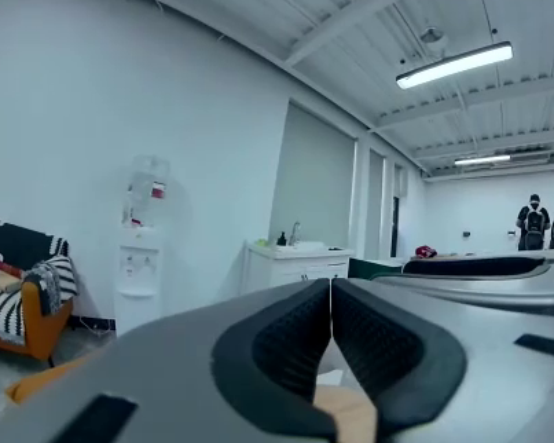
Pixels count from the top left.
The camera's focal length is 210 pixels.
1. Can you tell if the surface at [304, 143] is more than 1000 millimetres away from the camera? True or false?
True
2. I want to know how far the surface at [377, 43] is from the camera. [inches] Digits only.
54.6
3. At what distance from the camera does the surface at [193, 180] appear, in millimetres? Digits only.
1679
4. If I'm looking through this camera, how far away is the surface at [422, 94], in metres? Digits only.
1.903
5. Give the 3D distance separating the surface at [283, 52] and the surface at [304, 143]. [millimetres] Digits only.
1072
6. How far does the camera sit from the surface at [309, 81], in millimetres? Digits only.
2017
